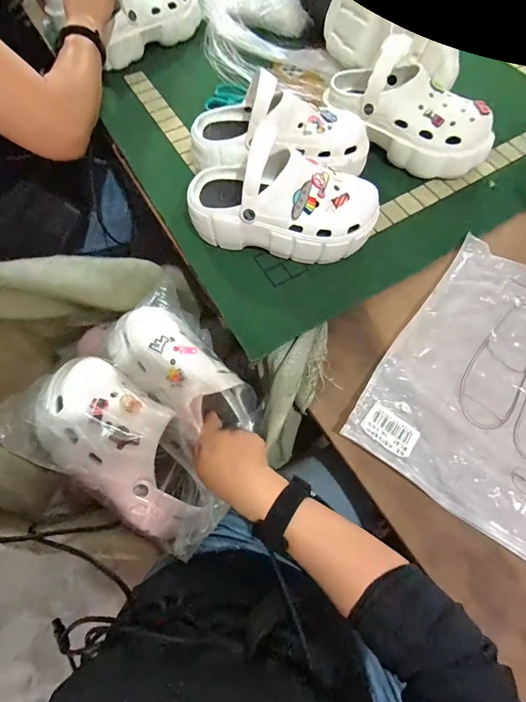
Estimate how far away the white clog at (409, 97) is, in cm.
55.2
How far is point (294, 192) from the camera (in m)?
0.43
